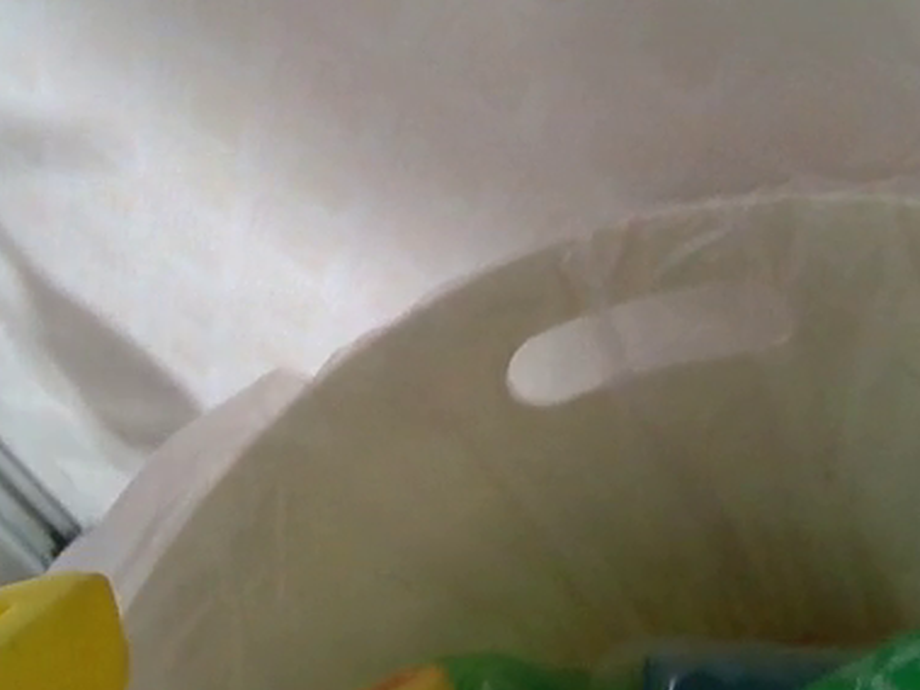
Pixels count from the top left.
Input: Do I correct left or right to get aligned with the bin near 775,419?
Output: right
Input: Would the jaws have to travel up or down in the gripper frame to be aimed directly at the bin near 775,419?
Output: down
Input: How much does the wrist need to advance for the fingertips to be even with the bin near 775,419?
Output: ~7.3 inches
